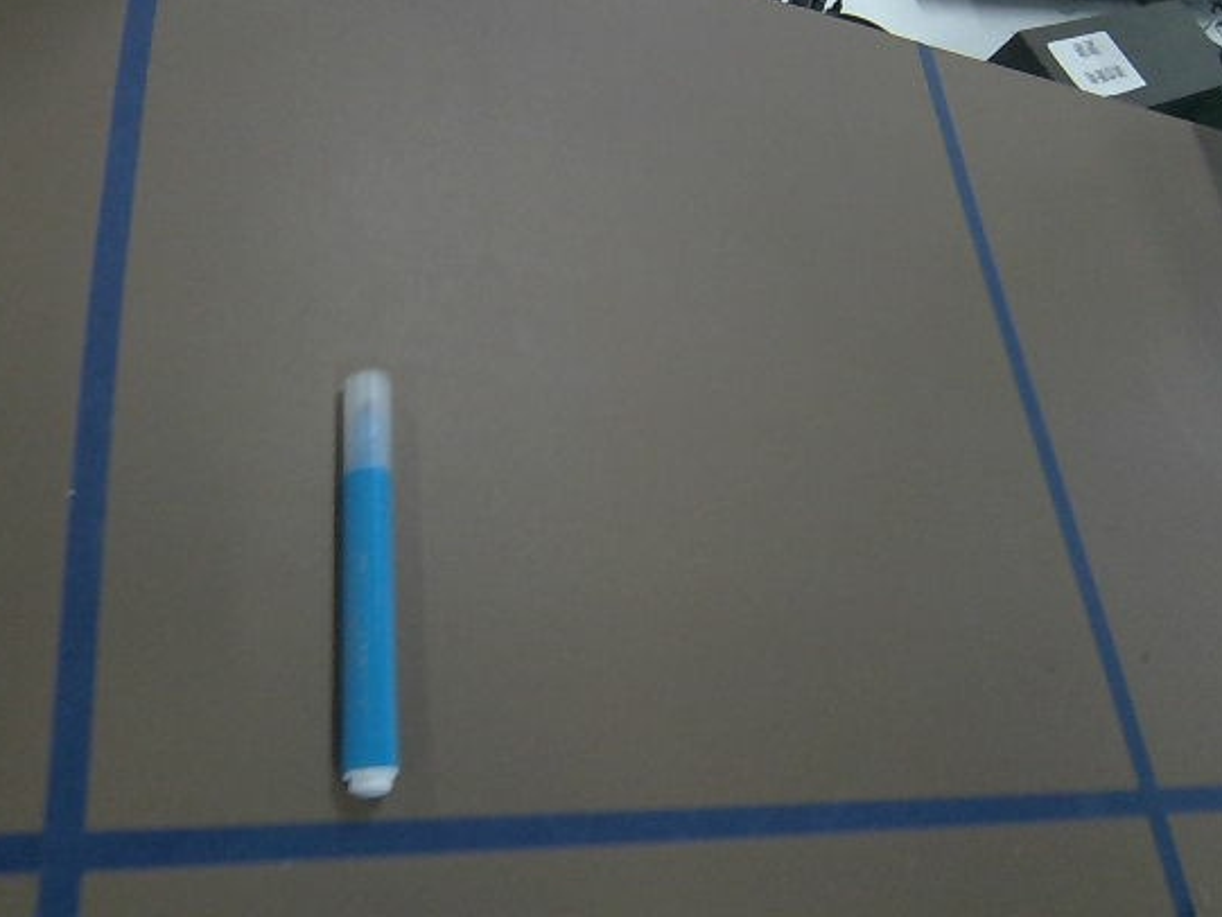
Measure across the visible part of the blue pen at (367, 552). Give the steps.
Actual size ≈ 13.2 cm
Opposite edges: (365, 371), (371, 798)
Size in pixels = sqrt((371 - 365)^2 + (798 - 371)^2) = 427 px
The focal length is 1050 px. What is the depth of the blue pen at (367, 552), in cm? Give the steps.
Depth = focal length * actual size / size in pixels = 1050 * 13.2 / 427 = 32.5 cm
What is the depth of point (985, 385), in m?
0.476
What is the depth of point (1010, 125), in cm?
57.8
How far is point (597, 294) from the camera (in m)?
0.414
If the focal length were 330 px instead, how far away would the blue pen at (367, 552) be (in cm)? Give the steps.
Depth = focal length * actual size / size in pixels = 330 * 13.2 / 427 = 10.2 cm
